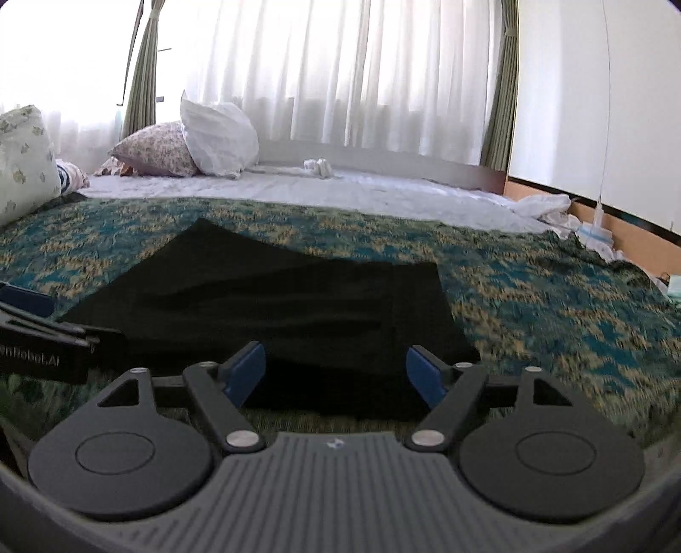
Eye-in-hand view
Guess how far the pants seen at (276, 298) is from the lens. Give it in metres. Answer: Looking through the camera, the pants seen at (276, 298) is about 0.280 m away.
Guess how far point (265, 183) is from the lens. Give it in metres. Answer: Looking through the camera, point (265, 183) is about 1.074 m away.
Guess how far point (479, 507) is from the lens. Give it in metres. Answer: Looking through the camera, point (479, 507) is about 0.037 m away.
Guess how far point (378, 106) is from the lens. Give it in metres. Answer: Looking through the camera, point (378, 106) is about 1.653 m away.
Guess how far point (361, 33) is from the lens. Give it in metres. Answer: Looking through the camera, point (361, 33) is about 1.458 m away.
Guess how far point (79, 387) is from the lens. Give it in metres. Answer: Looking through the camera, point (79, 387) is about 0.153 m away.
